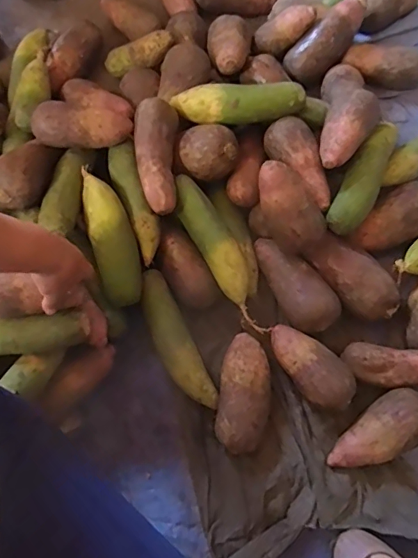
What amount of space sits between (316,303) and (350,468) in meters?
0.226

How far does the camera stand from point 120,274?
696 mm

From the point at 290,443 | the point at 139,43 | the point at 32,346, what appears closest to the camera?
the point at 32,346

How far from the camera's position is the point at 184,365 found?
698 mm

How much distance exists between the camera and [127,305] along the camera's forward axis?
2.373ft

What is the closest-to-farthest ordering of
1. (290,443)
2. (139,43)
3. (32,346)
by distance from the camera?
(32,346) → (290,443) → (139,43)

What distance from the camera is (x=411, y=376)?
2.244ft

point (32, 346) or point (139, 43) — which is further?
point (139, 43)

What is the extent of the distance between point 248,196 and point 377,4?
18.38 inches

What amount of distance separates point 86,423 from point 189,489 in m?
0.175

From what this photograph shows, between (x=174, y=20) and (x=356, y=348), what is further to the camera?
(x=174, y=20)

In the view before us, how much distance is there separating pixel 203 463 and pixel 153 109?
511 millimetres

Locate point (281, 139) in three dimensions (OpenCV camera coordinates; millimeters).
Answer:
(110, -210, 728)

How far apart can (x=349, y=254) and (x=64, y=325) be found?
0.413 m

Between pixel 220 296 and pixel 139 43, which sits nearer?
pixel 220 296

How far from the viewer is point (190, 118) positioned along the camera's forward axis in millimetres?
745

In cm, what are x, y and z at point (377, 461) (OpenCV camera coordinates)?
(22.1, 23.8, 66.0)

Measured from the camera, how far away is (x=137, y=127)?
710 mm

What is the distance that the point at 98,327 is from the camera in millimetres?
652

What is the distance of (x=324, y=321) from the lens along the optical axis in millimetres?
709

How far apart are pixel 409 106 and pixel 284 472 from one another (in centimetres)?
66.1

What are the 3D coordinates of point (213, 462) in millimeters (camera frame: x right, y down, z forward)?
(6, 254, 700)

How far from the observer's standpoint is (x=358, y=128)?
2.273 feet
